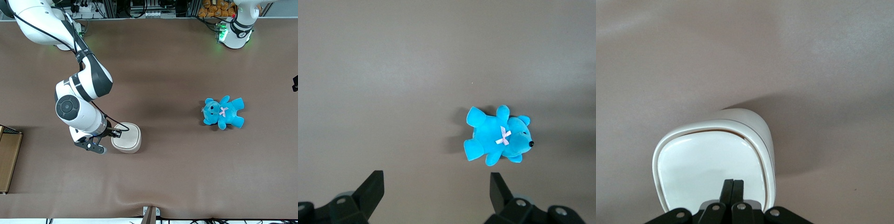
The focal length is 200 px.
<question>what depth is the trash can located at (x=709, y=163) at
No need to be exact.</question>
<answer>about 20 cm</answer>
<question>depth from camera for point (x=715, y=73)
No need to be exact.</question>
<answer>about 33 cm</answer>
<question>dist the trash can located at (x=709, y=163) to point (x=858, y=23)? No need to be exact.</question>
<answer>about 28 cm</answer>
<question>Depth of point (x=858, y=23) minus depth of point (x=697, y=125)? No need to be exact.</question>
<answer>about 8 cm</answer>
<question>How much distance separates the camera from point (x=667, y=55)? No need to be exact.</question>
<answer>about 34 cm</answer>
